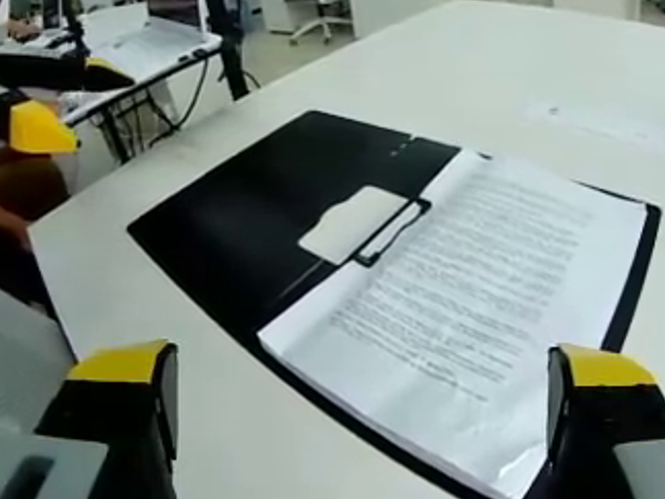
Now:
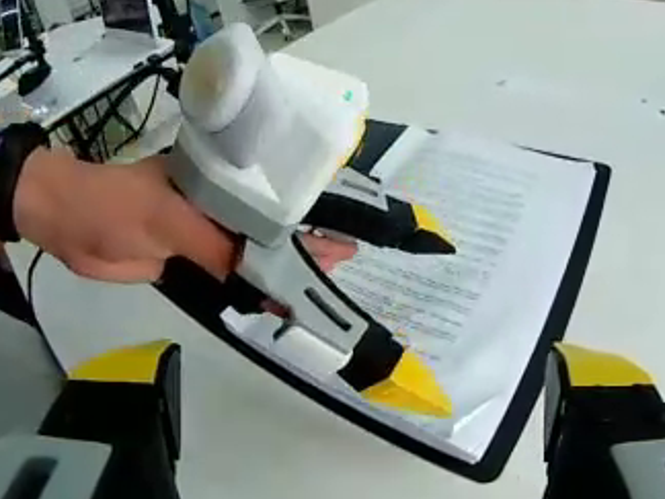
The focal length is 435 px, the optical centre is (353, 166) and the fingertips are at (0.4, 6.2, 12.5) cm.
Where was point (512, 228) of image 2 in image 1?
[564, 267]
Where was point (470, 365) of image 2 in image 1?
[518, 408]
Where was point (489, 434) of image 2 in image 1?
[530, 479]
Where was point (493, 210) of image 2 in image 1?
[547, 247]
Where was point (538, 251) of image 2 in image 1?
[589, 292]
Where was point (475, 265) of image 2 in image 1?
[527, 304]
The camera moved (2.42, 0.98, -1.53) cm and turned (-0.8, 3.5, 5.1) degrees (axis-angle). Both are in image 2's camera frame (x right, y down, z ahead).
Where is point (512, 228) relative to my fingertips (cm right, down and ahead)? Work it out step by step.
In image 1: (564, 267)
Lens distortion: too large to triangulate
Estimated depth ≈ 33.7 cm
Right of the camera ≈ 13.0 cm
Down from the camera ≈ 5.1 cm
Offset = (right, down, depth) - fingertips = (13.0, 5.1, 33.7) - (0.4, 6.2, 12.5) = (12.6, -1.1, 21.2) cm
Between the fingers? no
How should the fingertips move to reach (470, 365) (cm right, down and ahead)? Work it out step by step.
In image 1: (518, 408)
Lens distortion: too large to triangulate
Estimated depth ≈ 24.1 cm
Right of the camera ≈ 7.2 cm
Down from the camera ≈ 12.2 cm
Offset = (right, down, depth) - fingertips = (7.2, 12.2, 24.1) - (0.4, 6.2, 12.5) = (6.8, 6.0, 11.6) cm
Between the fingers? no
